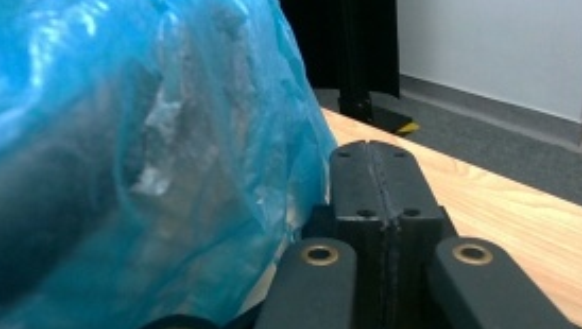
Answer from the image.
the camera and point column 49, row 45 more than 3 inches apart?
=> no
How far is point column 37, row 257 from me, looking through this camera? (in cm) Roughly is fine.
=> roughly 7 centimeters
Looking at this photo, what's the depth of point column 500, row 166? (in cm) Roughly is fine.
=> roughly 139 centimeters
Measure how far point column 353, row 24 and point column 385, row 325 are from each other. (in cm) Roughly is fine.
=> roughly 154 centimeters
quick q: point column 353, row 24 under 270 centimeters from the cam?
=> yes
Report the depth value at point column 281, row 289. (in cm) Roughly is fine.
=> roughly 6 centimeters
